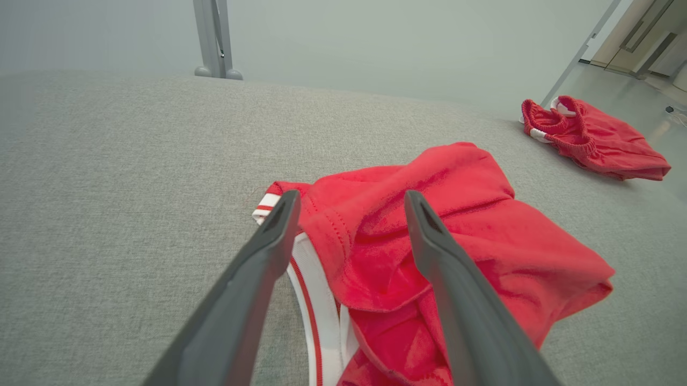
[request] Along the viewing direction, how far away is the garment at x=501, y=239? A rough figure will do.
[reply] Estimated at 16 centimetres.
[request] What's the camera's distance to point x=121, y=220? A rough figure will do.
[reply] Looks like 18 centimetres.
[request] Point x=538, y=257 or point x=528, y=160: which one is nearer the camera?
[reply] Point x=538, y=257 is nearer.
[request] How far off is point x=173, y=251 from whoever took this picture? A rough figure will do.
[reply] Point x=173, y=251 sits about 17 centimetres away.
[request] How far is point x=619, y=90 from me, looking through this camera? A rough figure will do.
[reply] 235 centimetres or so.
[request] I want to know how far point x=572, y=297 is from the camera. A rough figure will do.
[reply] Looks like 16 centimetres.
